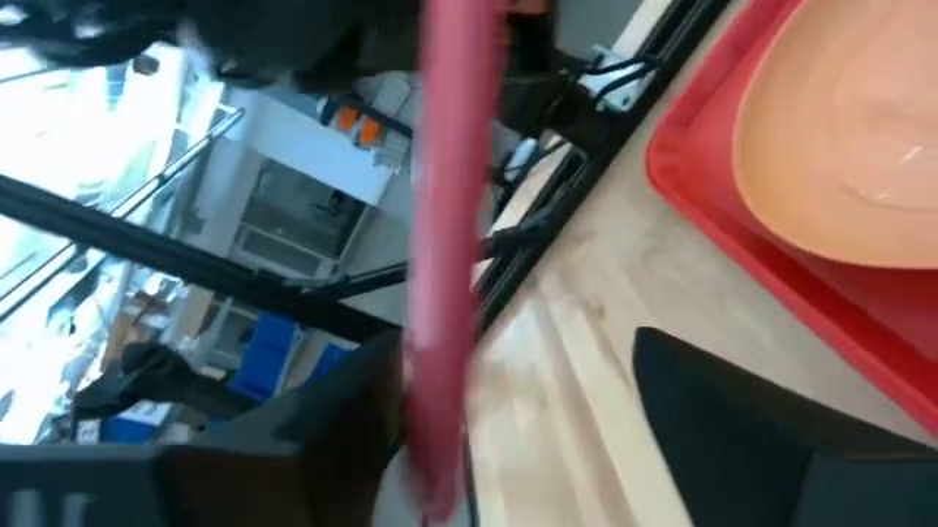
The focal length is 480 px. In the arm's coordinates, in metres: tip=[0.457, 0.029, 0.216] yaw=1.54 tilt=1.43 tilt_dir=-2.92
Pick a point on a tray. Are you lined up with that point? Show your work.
Tray: at (868, 308)
Going straight down, the gripper lands: right of the picture
Gap right in the picture ~ 0.023 m (as if seen from straight overhead; perspective puts the point's pixel left of the landing spot)
Gap up in the picture ~ 0.107 m
Picture right, in the arm's axes = (cos(yaw), sin(yaw)) = (cos(1.54), sin(1.54)) = (0.031, 1.000)
Picture up, in the arm's axes = (-sin(yaw), cos(yaw)) = (-1.000, 0.031)
Move = gap right * picture right + gap up * picture up = 0.023 * (0.031, 1.000) + 0.107 * (-1.000, 0.031) = (-0.106, 0.026) m
Goal = tip + move = (0.457, 0.029) + (-0.106, 0.026) = (0.351, 0.055) m
Distance to move = sqrt((-0.106)**2 + 0.026**2) = 0.109 m
Lined up (within 0.02 m)? 0.109 >= 0.02, so no
